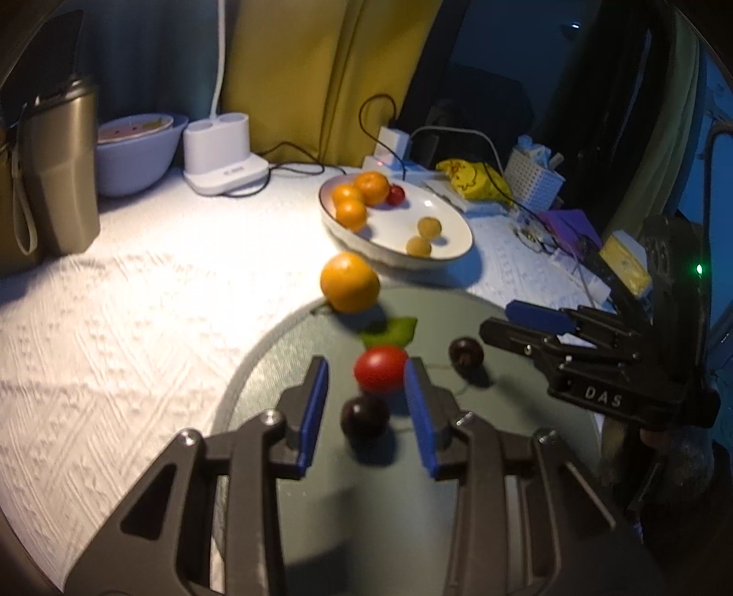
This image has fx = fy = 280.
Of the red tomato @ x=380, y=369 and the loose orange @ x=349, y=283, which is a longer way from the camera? The loose orange.
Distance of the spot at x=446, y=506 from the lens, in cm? 12.4 cm.
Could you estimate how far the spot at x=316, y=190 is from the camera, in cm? 34.6 cm.
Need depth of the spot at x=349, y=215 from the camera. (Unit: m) 0.261 m.
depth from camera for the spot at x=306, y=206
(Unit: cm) 31.0 cm.
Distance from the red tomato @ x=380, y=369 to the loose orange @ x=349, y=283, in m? 0.060 m.
